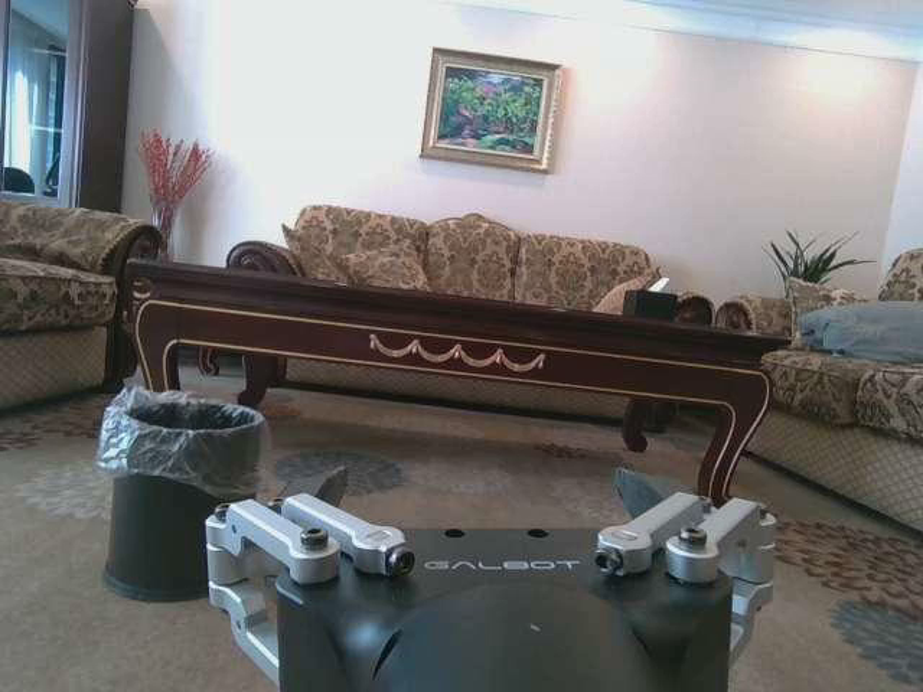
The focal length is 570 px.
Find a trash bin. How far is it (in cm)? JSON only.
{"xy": [180, 453], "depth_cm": 80.1}
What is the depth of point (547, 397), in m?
2.576
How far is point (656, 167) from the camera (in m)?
3.492
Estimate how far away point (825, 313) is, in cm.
199.1
